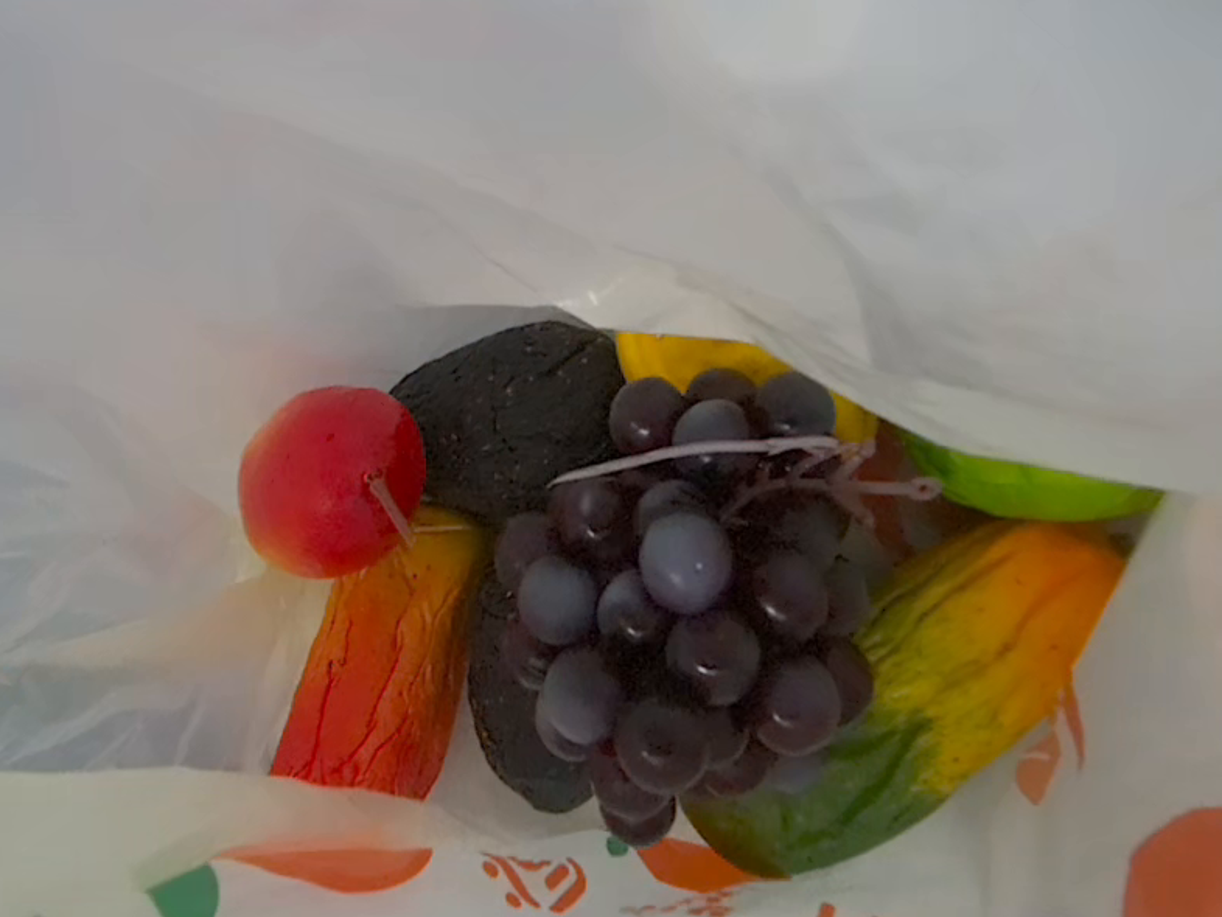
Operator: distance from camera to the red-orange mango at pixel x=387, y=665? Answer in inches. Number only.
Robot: 11.7
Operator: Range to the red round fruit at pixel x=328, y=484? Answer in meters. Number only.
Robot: 0.284
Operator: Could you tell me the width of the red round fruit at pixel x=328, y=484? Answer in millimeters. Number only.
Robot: 53
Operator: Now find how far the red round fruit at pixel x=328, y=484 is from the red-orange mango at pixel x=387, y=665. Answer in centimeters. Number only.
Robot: 5.3
